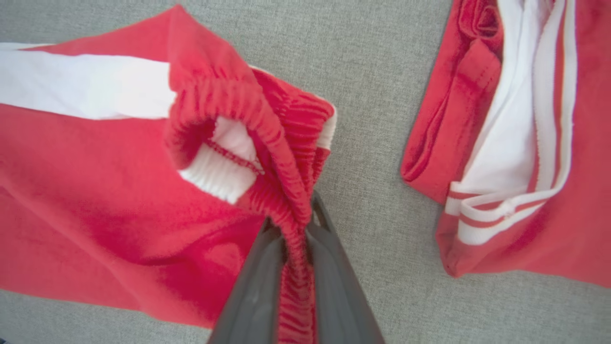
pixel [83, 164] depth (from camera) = 139 millimeters
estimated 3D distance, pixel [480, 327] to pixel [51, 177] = 271 millimeters
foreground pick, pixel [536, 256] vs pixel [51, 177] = Pixel [536, 256]
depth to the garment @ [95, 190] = 140 millimeters
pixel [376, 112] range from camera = 129 millimeters
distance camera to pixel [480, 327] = 124 millimeters
